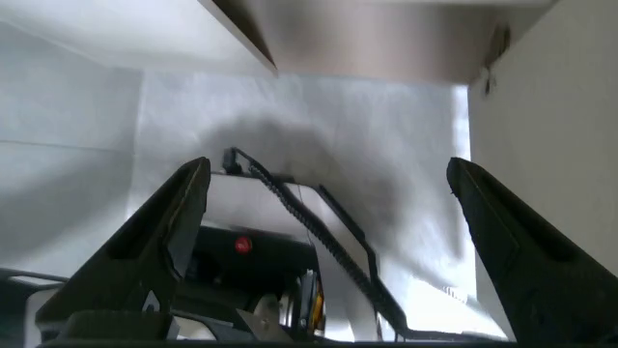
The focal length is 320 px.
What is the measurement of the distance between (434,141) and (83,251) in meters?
0.888

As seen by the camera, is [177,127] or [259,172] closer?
[259,172]

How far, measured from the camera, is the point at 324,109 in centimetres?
74.6

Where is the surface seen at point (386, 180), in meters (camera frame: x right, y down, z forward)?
(0.183, 0.009, 0.719)

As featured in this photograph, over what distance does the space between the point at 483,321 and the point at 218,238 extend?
0.593 m

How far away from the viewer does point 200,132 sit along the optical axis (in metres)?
0.824

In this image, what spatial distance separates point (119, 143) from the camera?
812 millimetres

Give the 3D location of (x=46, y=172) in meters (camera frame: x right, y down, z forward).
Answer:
(-0.556, -0.009, 0.662)

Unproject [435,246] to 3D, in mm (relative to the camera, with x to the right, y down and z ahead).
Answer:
(286, 158, 697)

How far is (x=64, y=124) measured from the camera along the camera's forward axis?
2.202 ft

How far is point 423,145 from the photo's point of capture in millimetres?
696

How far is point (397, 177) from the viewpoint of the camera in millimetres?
713

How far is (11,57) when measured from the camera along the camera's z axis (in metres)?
0.556

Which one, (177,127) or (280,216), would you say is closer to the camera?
(280,216)

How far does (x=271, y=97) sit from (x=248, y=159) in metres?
0.266

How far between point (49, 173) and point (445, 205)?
0.864m

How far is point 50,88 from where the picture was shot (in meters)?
0.628

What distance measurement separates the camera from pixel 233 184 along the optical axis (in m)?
0.565

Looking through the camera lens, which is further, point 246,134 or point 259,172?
point 246,134

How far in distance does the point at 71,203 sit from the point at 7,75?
298mm

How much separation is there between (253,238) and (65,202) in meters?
0.476
